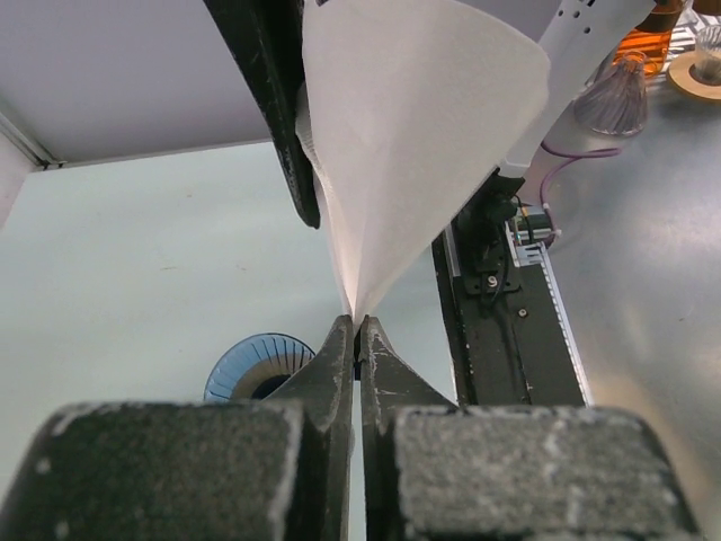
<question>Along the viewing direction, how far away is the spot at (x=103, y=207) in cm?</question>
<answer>73.3 centimeters</answer>
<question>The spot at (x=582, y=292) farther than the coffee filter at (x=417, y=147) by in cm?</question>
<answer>42.0 centimeters</answer>
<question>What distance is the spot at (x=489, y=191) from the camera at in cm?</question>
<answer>50.1 centimeters</answer>
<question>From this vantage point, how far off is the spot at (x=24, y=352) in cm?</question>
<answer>60.6 centimeters</answer>
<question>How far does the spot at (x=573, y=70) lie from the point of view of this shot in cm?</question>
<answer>40.0 centimeters</answer>
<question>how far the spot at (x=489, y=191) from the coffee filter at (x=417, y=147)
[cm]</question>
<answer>38.4 centimeters</answer>
